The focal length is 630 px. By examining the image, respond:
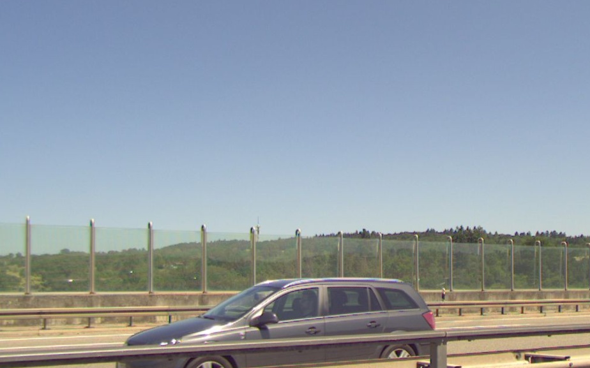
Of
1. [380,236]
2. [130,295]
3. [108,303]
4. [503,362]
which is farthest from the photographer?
[380,236]

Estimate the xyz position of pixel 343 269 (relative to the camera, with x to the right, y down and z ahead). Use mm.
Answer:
(2117, 3534, 26706)

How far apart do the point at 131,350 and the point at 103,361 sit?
2.09m

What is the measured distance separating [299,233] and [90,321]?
28.8 ft

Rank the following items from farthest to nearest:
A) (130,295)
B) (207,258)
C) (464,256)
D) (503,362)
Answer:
1. (464,256)
2. (207,258)
3. (130,295)
4. (503,362)

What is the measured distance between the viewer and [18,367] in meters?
11.0

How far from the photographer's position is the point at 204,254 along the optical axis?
24328 mm

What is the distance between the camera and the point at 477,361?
549 centimetres

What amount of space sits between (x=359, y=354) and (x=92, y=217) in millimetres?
16540

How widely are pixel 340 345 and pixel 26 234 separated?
54.1 ft

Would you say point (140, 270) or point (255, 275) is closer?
point (140, 270)

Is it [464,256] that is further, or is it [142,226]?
[464,256]

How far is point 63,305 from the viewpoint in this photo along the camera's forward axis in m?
20.6

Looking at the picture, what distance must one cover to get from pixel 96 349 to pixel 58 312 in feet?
25.3

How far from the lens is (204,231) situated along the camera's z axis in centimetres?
2444

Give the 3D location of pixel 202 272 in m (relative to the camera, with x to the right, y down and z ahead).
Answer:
(-3.52, 3.31, 24.41)

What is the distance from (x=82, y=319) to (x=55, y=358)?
10118 millimetres

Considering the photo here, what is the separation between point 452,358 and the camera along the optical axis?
5.19 metres

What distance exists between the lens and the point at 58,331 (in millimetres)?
19256

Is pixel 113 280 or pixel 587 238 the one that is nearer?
pixel 113 280

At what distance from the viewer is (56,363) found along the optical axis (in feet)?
37.1

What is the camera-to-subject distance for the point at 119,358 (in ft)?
40.1

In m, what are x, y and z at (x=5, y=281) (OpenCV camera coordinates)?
(-9.39, 3.11, 21.26)
